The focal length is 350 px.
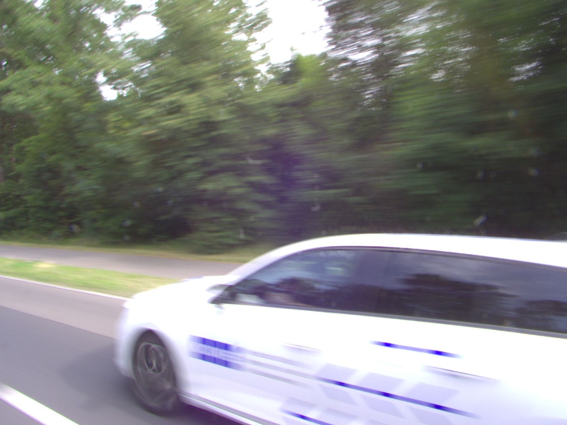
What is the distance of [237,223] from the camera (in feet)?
48.2

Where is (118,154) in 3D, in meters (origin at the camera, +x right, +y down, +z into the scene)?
(-7.81, -2.62, 16.81)

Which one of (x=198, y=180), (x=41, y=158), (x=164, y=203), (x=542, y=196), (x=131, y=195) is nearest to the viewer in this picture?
(x=542, y=196)

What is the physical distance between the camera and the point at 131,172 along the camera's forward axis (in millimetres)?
17785

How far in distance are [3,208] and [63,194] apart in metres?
8.36

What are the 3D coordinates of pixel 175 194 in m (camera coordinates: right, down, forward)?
(-4.37, -0.70, 14.30)

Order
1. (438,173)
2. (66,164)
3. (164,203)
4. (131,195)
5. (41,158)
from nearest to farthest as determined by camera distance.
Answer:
(438,173) < (131,195) < (164,203) < (66,164) < (41,158)

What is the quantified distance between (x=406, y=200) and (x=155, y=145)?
31.8ft

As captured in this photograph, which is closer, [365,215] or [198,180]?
[365,215]

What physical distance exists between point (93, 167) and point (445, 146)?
827 inches

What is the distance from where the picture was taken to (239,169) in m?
14.5

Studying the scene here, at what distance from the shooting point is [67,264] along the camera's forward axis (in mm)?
12005

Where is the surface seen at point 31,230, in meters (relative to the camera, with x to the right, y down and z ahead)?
(-19.27, 1.35, 27.17)

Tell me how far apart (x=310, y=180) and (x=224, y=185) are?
10.8 ft

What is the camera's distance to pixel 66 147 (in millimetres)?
21744

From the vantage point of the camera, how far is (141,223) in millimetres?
20003

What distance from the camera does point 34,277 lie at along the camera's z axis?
9783 mm

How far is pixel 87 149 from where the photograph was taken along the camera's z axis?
22.0 m

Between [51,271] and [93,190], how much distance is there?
8.55 metres

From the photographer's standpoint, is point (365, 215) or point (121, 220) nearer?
point (365, 215)

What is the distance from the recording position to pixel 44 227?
26.5 meters

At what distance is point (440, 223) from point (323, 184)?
4.43 metres

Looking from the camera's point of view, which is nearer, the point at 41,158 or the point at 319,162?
the point at 319,162
